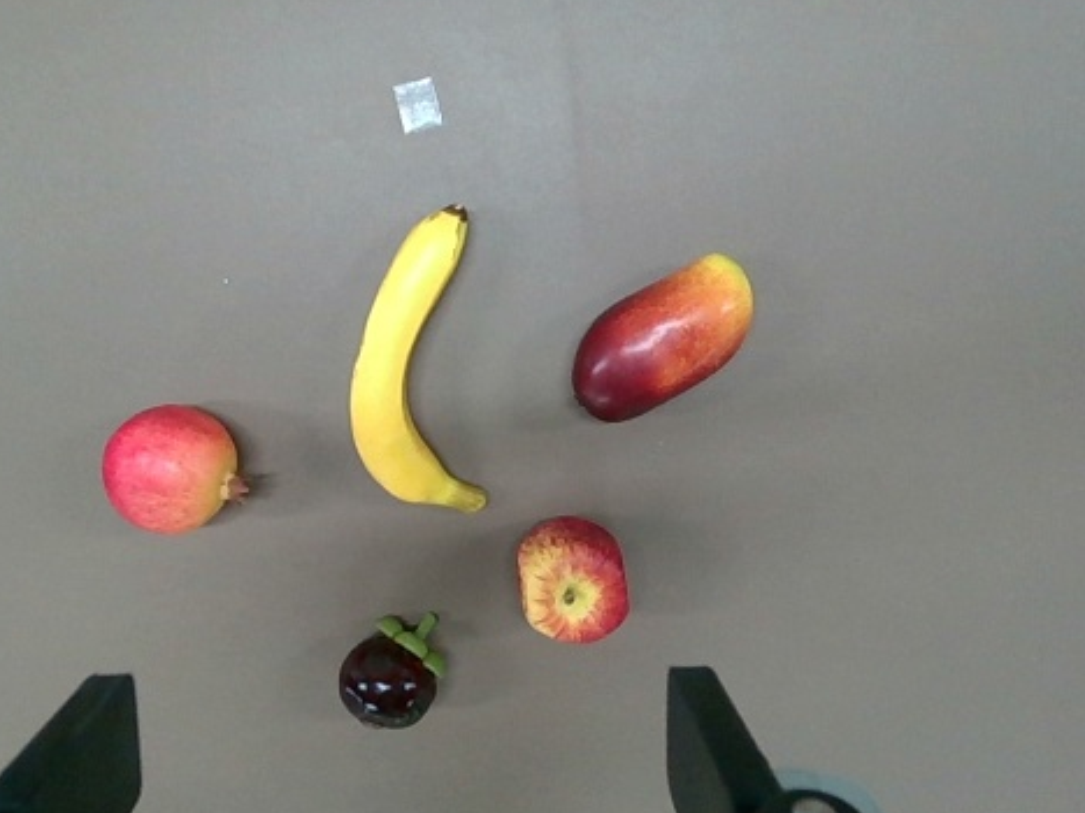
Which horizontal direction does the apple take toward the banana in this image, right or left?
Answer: Left.
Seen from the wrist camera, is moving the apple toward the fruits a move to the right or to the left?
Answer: Left.
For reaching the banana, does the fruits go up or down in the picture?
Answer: Up.
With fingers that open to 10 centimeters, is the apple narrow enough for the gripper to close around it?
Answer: Yes.
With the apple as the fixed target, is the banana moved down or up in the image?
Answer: Down.
